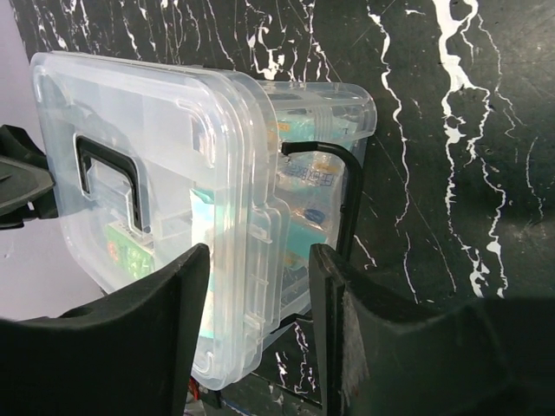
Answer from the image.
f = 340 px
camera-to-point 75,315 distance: 7.1 cm
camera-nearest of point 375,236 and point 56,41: Point 375,236
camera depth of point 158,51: 35.5 cm
